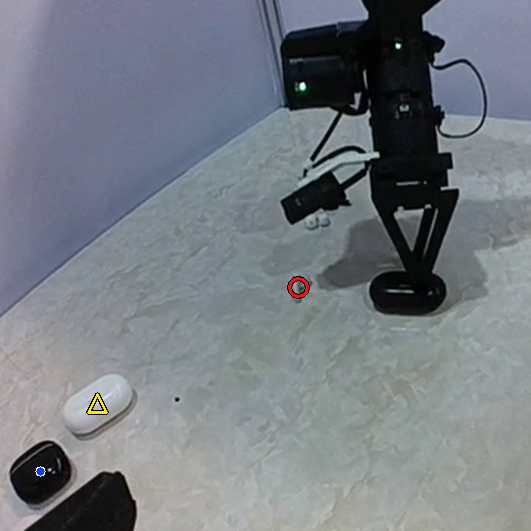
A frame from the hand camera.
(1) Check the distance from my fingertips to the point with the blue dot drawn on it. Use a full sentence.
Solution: Right now, the point with the blue dot drawn on it is 33.6cm from the gripper tips.
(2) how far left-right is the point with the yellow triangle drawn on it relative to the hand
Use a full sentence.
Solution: In the left-right direction, the point with the yellow triangle drawn on it is displaced from the claw by 19.6cm to the left.
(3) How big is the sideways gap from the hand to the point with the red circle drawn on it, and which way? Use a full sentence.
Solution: The side offset from the fingertips to the point with the red circle drawn on it works out to 4.0cm to the left.
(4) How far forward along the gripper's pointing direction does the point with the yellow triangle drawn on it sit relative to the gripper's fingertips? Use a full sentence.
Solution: Projected onto the approach axis, the distance from the fingertips to the point with the yellow triangle drawn on it comes to 21.6cm.
